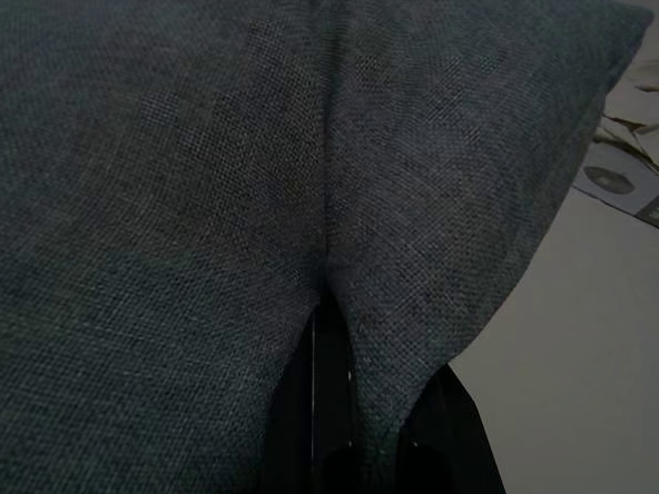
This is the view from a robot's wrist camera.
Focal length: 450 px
- In this picture, how far from the camera is the surface at (x=197, y=45)? Use cm. A rough figure will do. Digits only.
= 9
- I'd like the distance from the camera to the surface at (x=415, y=405). Use cm. A rough figure will do. Digits only.
= 7
- When you look at this photo, can you tell me which of the two, the surface at (x=224, y=62) or the surface at (x=594, y=33), is positioned farther away from the camera that took it?
= surface at (x=594, y=33)
- Range to the surface at (x=478, y=227)? Use cm. A rough figure will do. Digits only.
= 8
- Find the real distance, not the image one, between the surface at (x=594, y=33) and the surface at (x=40, y=199). Use cm. A rough figure will do. Digits only.
= 13
- What's the depth of the surface at (x=39, y=60) in this frame? Use cm. A rough figure will do. Digits only.
= 8
- How far is the surface at (x=40, y=199) from where the picture was taken? Use cm. A rough figure will do. Digits only.
= 7
